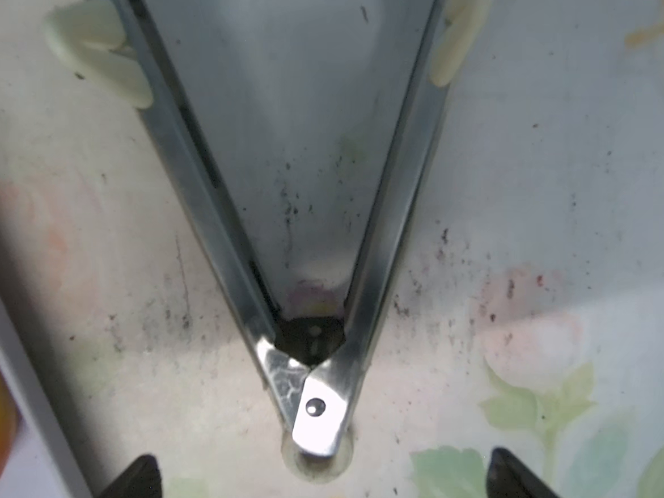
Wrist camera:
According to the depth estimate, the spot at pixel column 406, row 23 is 10.6 centimetres from the camera.
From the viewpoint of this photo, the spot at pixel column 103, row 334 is 11.8 centimetres away.
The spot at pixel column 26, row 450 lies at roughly 12.1 centimetres from the camera.
